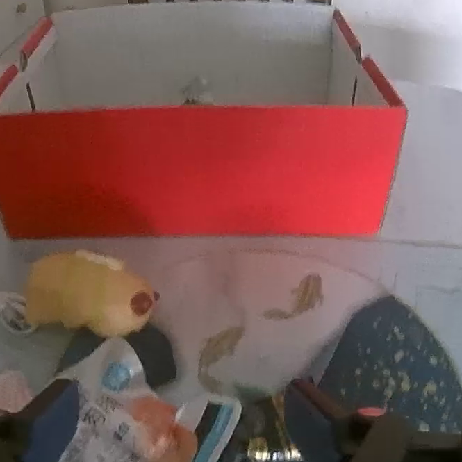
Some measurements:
(1) What's your best estimate of how long the yellow plush toy located at (89,290) is (metres)? No need to be exact.
Solution: 0.08 meters.
(2) distance from the red box located at (247,165) to the yellow plush toy located at (89,290) (metres)? No need to be exact.
Solution: About 0.13 meters.
(3) what is distance of the yellow plush toy located at (89,290) to the camera
Answer in metres. No need to be exact.
Solution: Looks like 0.29 meters.
(4) What does the yellow plush toy located at (89,290) measure across (metres)? No need to be exact.
Solution: Looks like 0.04 meters.
